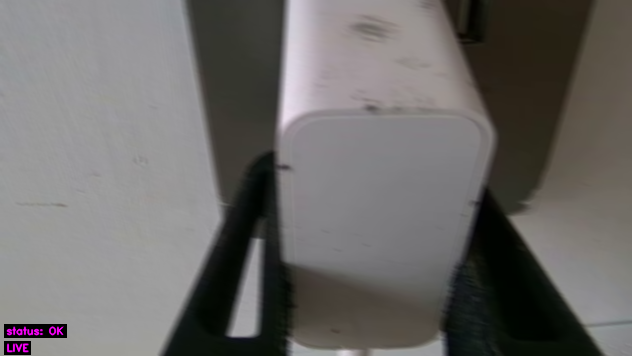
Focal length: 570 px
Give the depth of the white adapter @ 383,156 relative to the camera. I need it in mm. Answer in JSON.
{"estimate_mm": 84}

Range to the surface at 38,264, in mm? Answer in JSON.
{"estimate_mm": 183}

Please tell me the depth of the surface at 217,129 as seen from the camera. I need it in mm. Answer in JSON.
{"estimate_mm": 140}

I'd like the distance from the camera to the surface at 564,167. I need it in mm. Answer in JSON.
{"estimate_mm": 165}

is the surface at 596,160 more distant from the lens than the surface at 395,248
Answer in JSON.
{"estimate": true}

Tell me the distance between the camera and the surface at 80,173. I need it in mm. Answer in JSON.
{"estimate_mm": 161}

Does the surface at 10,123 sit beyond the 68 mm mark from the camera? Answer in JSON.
{"estimate": true}

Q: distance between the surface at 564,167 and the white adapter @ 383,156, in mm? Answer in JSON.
{"estimate_mm": 103}

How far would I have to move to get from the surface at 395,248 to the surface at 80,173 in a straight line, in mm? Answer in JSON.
{"estimate_mm": 104}

